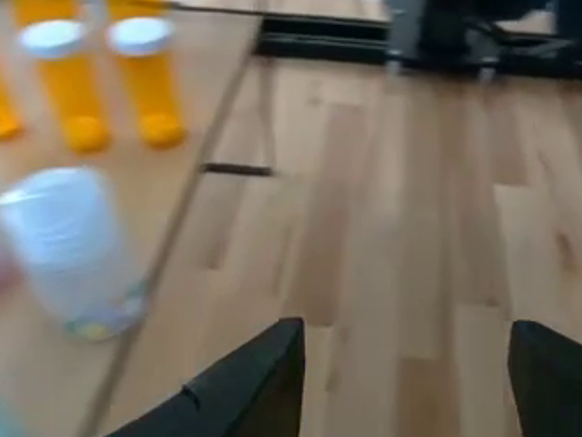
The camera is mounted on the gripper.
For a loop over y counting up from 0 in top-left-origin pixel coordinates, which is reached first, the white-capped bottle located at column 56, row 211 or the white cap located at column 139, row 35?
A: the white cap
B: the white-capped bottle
A: the white cap
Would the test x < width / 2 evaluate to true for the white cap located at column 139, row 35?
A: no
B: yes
B: yes
